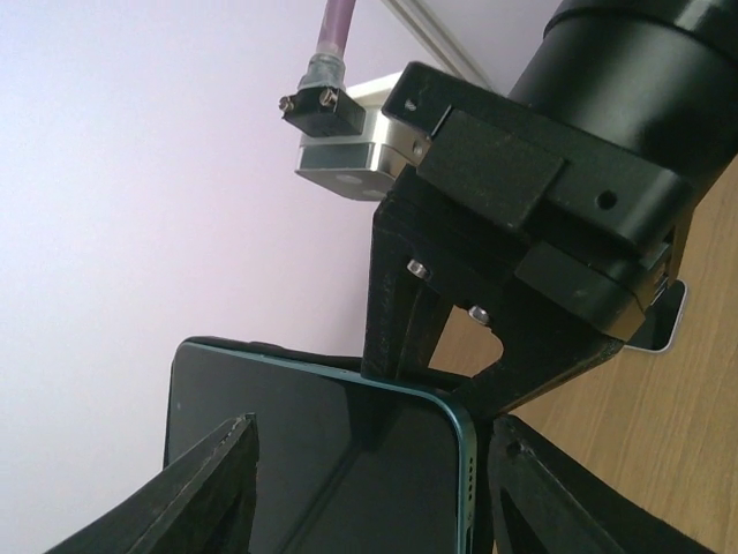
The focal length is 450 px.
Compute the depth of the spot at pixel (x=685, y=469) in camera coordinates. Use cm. 33.2 centimeters, roughly.
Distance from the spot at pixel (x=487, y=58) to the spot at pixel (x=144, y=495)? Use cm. roughly 74.0 centimeters
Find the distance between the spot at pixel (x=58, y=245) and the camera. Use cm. The spot at pixel (x=58, y=245) sits about 42.3 centimeters away.
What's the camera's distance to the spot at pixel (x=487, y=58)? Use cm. Roughly 67.2 centimeters.
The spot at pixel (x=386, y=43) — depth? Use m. The spot at pixel (x=386, y=43) sits about 0.629 meters away.
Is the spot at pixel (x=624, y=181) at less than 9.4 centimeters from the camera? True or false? True.
